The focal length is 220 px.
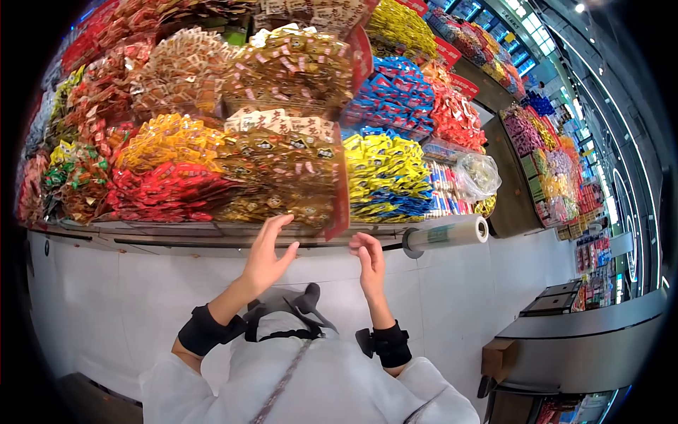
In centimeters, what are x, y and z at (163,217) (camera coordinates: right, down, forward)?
(-41.0, 0.1, 36.3)

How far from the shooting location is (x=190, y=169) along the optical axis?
1.120 feet

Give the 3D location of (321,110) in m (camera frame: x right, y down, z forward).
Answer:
(-0.061, -0.265, 0.496)

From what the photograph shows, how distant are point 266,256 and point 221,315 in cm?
12.8

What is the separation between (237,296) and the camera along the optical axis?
299mm

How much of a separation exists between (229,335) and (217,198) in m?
0.276

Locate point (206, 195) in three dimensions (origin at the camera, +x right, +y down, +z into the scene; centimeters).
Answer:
(-29.5, -4.6, 39.3)

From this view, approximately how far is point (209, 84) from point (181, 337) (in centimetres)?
49.9

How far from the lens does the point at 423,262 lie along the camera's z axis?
1.586 m

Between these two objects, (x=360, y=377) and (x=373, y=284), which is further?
(x=373, y=284)

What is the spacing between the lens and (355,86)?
0.422 meters

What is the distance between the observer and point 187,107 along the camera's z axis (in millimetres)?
403

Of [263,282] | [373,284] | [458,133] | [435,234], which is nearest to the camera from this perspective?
[263,282]

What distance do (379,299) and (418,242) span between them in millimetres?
268

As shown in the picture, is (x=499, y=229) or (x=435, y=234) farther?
(x=499, y=229)

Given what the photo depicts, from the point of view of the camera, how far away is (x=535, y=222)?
161.3cm

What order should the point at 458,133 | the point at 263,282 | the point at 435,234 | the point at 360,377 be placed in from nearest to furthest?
the point at 360,377 < the point at 263,282 < the point at 435,234 < the point at 458,133

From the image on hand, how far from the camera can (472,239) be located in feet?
1.392

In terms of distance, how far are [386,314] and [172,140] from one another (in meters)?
0.566

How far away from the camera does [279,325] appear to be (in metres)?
0.450

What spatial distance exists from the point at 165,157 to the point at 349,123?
46.1 cm

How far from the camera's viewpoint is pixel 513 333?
5.397 feet
